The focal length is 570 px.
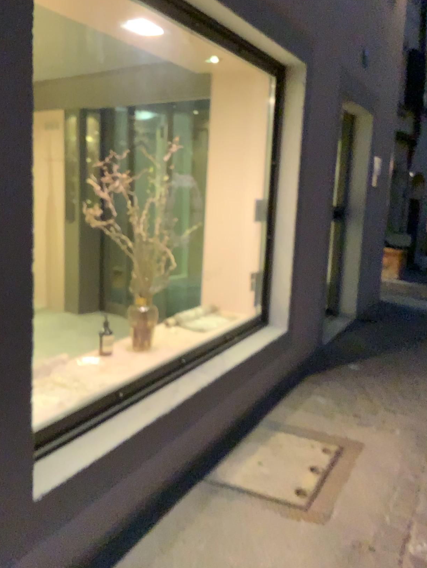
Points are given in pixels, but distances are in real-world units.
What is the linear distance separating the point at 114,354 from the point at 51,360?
0.30 metres

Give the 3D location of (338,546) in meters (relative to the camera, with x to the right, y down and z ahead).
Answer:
(0.46, 0.96, 2.10)

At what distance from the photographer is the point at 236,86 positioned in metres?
3.66

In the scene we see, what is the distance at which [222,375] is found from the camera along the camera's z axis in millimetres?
2975

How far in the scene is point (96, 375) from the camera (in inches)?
97.1

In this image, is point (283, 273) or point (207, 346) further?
point (283, 273)

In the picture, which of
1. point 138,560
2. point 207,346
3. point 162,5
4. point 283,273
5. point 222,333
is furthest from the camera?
point 283,273

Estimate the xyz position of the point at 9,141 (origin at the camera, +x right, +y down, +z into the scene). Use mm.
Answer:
(-517, -361, 1427)

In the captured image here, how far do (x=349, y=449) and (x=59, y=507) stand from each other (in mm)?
1589

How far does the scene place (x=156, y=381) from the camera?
2584mm

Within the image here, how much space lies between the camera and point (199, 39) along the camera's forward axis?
9.20 ft

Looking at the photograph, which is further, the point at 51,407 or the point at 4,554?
the point at 51,407

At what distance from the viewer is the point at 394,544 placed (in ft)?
7.04

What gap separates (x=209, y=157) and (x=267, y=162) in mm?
420

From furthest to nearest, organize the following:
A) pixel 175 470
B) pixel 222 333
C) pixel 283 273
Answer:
pixel 283 273 → pixel 222 333 → pixel 175 470

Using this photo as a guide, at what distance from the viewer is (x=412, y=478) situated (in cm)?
265

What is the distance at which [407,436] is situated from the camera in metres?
3.10

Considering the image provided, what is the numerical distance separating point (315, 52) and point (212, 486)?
9.15ft

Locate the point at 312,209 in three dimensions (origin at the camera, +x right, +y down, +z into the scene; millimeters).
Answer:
(702, -525, 4013)

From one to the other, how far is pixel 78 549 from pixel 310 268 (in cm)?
271

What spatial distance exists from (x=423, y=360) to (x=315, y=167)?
1805 mm

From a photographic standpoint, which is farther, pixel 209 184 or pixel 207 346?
pixel 209 184

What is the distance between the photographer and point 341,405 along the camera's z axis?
137 inches
